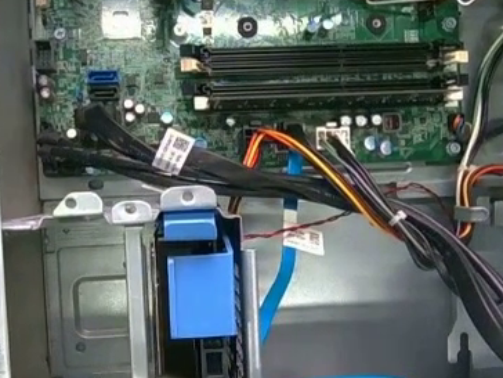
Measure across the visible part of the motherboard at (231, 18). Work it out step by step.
Physical size ~ 24.6 cm
Endpoints: (33, 18), (458, 18)
Size in the image = 458 - 33 = 425 px
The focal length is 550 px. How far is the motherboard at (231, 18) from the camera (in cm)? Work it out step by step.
Depth = focal length * physical size / size in the image = 550 * 24.6 / 425 = 31.8 cm
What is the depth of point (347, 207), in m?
0.27
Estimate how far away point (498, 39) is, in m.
0.32
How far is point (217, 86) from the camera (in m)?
0.31
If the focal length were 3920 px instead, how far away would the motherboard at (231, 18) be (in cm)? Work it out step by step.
Depth = focal length * physical size / size in the image = 3920 * 24.6 / 425 = 226.9 cm
